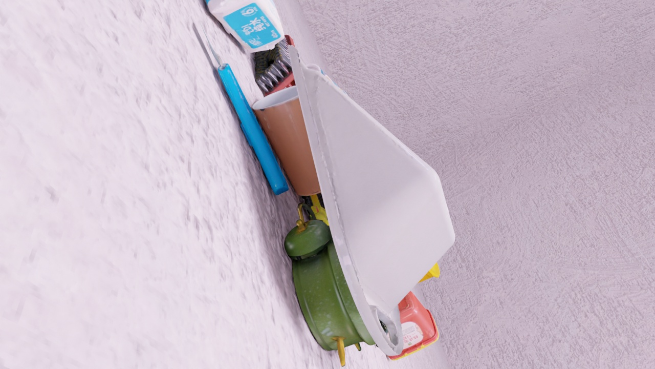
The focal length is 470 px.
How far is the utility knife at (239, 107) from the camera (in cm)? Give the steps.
Opposite edges: (199, 25), (283, 192)
Real size across the view: about 18.8 cm
Apparent size = sqrt((283 - 199)^2 + (192 - 25)^2) = 187 px
Depth = focal length * real size / apparent size = 470 * 18.8 / 187 = 47.3 cm
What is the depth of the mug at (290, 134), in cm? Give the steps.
Opposite edges: (274, 92), (299, 195)
Real size across the view: about 12.9 cm
Apparent size = sqrt((299 - 274)^2 + (195 - 92)^2) = 106 px
Depth = focal length * real size / apparent size = 470 * 12.9 / 106 = 57.2 cm
